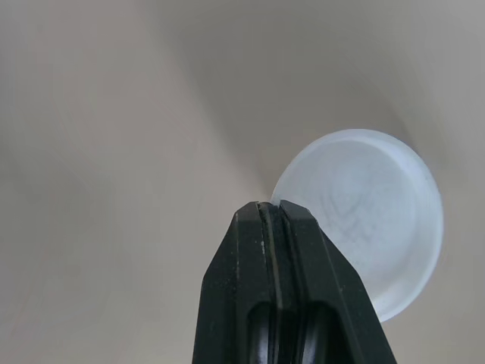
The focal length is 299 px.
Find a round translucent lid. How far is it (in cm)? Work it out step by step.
Position in the image: (363, 215)
Opposite edges: (311, 143), (431, 273)
Span in pixels = √((431 − 311)² + (273 − 143)²) = 177 px
Physical span ≈ 7.2 cm
Distance = focal length × physical span / span in pixels = 299 × 7.2 / 177 = 12.2 cm
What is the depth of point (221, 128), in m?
0.120
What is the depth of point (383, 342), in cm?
5.3
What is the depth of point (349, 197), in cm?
11.5
